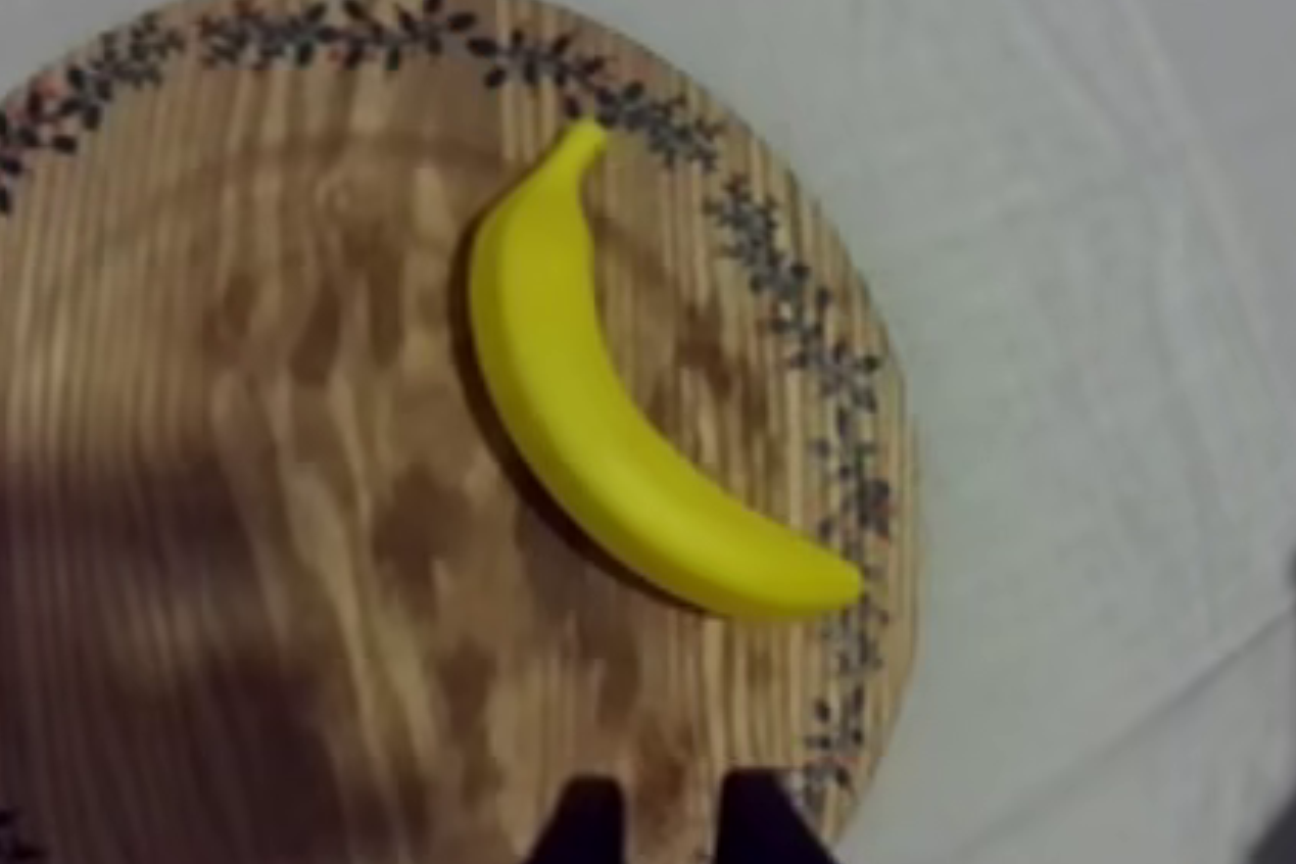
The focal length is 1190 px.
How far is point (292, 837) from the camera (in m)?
0.312
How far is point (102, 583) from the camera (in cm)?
30.5
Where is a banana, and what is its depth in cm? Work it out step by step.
Position in the image: (611, 427)
Edges: (503, 194), (749, 621)
Apparent size = sqrt((749 - 503)^2 + (621 - 194)^2) = 493 px
Actual size ≈ 13.5 cm
Distance from the camera = focal length * actual size / apparent size = 1190 * 13.5 / 493 = 32.6 cm
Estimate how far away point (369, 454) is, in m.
0.326
